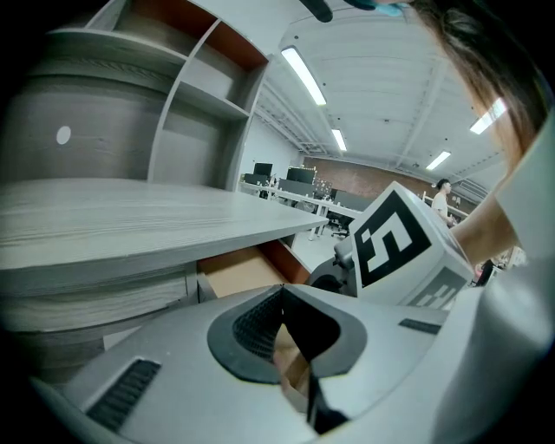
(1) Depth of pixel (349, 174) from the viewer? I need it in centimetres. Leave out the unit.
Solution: 429.3
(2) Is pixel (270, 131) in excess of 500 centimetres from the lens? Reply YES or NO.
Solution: NO.
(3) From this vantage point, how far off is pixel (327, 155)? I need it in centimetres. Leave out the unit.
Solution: 463.1
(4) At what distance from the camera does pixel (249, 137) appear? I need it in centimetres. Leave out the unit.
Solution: 321.4
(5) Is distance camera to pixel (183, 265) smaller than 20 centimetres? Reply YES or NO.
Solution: YES.
